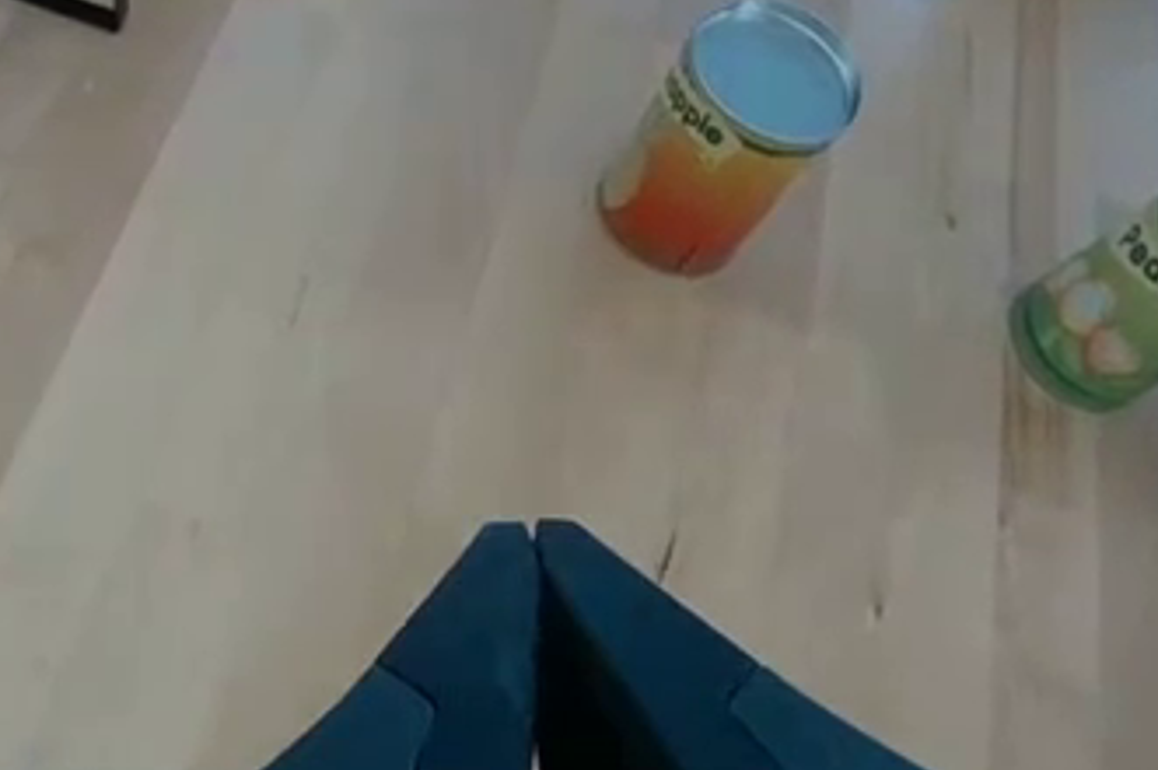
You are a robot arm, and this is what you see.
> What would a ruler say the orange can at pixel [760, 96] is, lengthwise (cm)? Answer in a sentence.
The span of the orange can at pixel [760, 96] along its longest direction is 11.5 centimetres.
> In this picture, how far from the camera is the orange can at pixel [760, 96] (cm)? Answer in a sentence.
The distance between the lens and the orange can at pixel [760, 96] is 41.0 centimetres.
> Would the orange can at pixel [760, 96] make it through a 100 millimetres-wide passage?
yes
